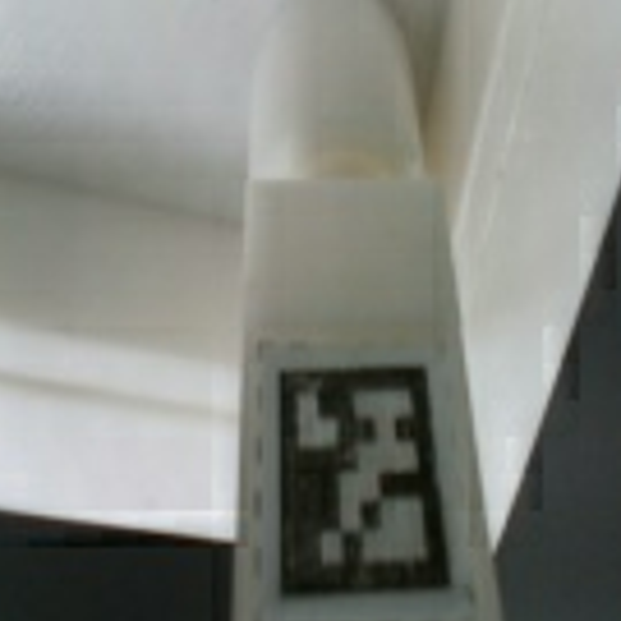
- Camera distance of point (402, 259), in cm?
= 10.6
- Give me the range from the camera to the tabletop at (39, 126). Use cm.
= 14.6
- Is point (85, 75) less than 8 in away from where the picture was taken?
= Yes.
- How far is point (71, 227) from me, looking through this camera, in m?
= 0.147
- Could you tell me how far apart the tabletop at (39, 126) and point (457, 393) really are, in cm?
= 9.3
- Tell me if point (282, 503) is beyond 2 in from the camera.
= Yes.
